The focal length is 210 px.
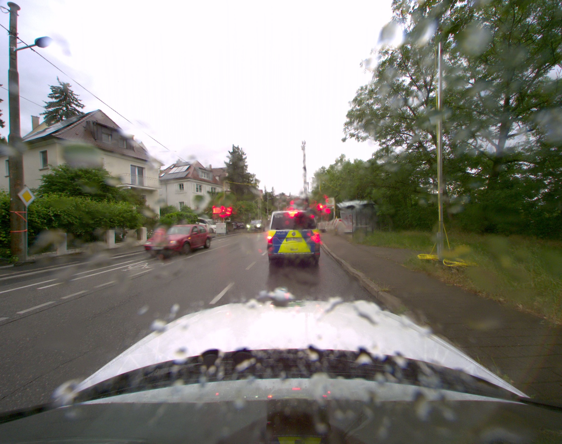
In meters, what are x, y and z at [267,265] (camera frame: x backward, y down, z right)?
(-6.99, 1.48, -0.58)

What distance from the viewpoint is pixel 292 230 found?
23.3ft

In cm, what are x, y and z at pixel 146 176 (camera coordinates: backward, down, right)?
(-2312, -485, -1525)

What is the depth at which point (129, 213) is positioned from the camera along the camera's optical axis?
42.4ft

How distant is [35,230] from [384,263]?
14149 mm

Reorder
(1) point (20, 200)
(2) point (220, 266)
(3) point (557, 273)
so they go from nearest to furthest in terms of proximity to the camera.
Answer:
(3) point (557, 273) → (2) point (220, 266) → (1) point (20, 200)

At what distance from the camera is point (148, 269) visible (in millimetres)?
6808

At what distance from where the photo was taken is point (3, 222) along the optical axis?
7614 millimetres

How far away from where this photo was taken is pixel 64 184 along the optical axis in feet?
43.1

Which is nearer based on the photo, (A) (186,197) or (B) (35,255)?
(B) (35,255)

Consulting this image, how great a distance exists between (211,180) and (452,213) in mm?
36546

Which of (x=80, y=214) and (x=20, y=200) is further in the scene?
(x=80, y=214)

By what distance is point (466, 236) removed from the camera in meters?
10.7

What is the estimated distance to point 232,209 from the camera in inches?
1144

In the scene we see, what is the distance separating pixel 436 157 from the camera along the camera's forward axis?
534cm

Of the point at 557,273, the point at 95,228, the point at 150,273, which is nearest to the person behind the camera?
the point at 557,273

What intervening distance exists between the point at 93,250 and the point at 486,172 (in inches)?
898

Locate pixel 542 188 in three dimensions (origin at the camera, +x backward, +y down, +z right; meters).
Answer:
(-9.92, -1.51, 12.16)

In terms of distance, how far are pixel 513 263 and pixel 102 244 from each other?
1606 centimetres

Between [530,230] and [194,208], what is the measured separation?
121 feet

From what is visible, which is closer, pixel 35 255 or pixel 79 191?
pixel 35 255

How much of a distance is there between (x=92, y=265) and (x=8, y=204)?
3.85 m

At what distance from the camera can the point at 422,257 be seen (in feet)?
18.4
